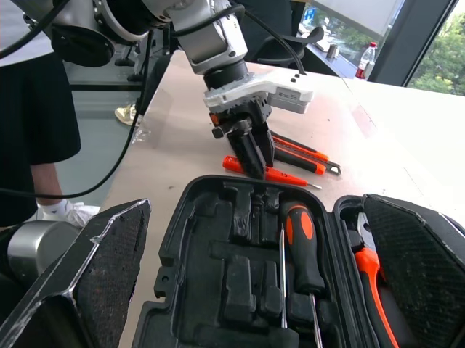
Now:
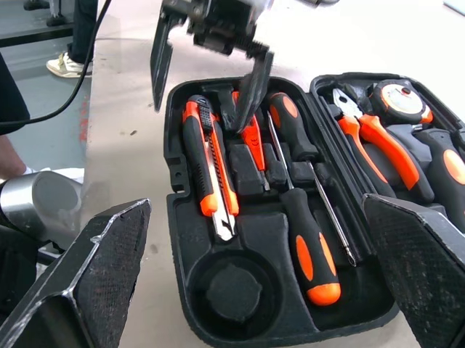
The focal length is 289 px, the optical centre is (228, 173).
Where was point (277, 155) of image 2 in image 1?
[278, 279]
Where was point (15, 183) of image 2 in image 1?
[29, 228]
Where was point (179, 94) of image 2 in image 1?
[198, 186]
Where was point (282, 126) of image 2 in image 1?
[293, 245]
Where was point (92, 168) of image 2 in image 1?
hidden
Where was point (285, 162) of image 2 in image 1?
[286, 290]
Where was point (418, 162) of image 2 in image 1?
hidden
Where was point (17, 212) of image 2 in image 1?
[19, 258]
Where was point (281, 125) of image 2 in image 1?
[293, 243]
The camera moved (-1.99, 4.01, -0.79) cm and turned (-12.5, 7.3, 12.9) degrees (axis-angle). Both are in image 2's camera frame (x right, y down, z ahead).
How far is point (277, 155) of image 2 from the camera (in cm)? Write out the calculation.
Same point in image 1: (278, 279)
Lens distortion: small
Without the rotation = (278, 279) rotated by (12.5, -7.3, -12.9) degrees = (253, 202)
Parallax in y = 202 - 155 = 47 px
Pixels from centre = 202 - 173 = 29 px
Depth = (focal length * move down - pixels from centre * move ahead) / parallax = (289 * 4.01 - 29 * (-0.79)) / 47 = (1158.89 - (-22.91)) / 47 = 1181.8 / 47 = 25.1 cm
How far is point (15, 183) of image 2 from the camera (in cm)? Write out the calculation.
Same point in image 1: (29, 228)
Lens distortion: small
Without the rotation = (29, 228) rotated by (12.5, -7.3, -12.9) degrees = (-10, 217)
Parallax in y = 217 - 183 = 34 px
Pixels from centre = 217 - 173 = 44 px
Depth = (focal length * move down - pixels from centre * move ahead) / parallax = (289 * 4.01 - 44 * (-0.79)) / 34 = (1158.89 - (-34.76)) / 34 = 1193.65 / 34 = 35.1 cm
